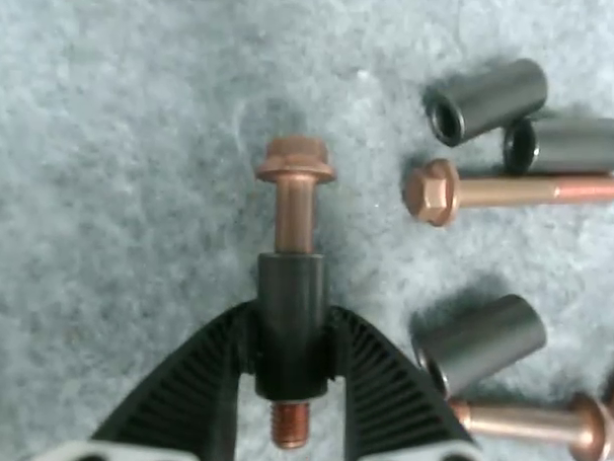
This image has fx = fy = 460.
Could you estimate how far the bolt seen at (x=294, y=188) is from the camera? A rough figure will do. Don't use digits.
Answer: eleven centimetres
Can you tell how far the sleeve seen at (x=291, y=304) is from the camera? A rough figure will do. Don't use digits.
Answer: eleven centimetres
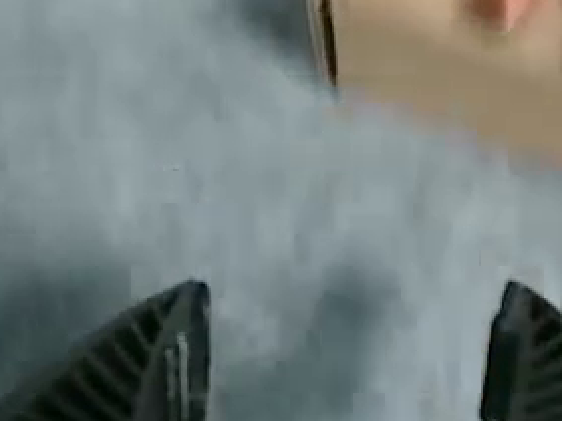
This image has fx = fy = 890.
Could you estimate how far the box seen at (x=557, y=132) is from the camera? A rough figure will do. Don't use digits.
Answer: fifteen centimetres
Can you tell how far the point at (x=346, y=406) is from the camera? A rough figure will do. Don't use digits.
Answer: fifteen centimetres
